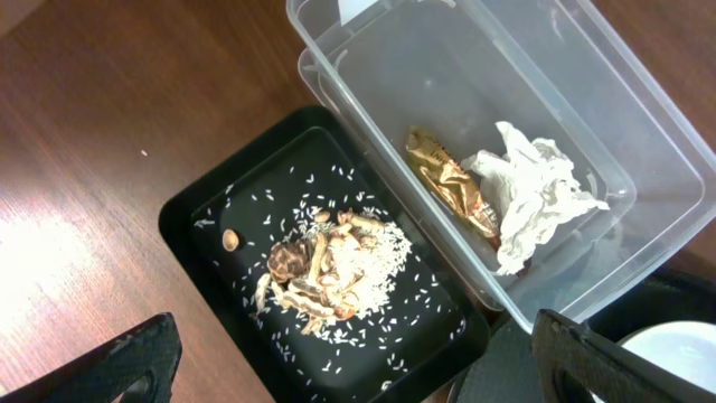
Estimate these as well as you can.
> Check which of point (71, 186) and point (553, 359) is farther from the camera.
point (71, 186)
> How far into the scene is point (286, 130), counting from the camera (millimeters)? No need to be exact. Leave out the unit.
354
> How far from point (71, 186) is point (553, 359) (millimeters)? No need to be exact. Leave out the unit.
439
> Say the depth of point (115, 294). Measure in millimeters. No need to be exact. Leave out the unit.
355
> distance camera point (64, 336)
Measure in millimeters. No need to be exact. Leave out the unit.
352
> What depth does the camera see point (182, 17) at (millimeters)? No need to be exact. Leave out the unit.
376
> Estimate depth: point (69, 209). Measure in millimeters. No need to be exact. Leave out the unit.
361
